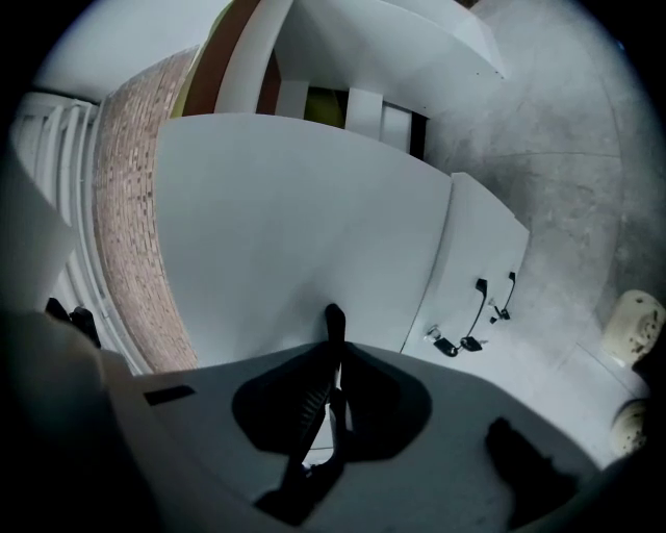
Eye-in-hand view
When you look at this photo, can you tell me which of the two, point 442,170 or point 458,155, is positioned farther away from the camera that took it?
That's point 442,170.
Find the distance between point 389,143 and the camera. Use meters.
0.616 metres.
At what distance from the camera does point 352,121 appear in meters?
Estimated at 0.507 metres.
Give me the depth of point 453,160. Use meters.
It's about 0.483 metres away.
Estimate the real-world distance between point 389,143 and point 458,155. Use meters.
About 0.320 metres.
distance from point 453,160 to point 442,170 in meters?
~0.066 metres
